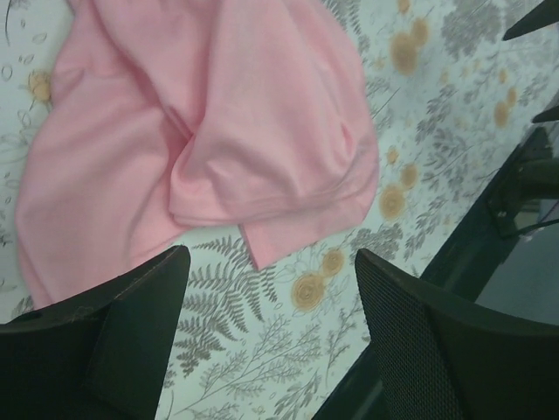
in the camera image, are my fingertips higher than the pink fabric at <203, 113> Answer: No.
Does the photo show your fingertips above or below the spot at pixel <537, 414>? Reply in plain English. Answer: In the photo, the fingertips are above the spot at pixel <537, 414>.
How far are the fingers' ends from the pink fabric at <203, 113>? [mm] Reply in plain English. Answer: From the end effector fingertips to the pink fabric at <203, 113> it is 125 mm.
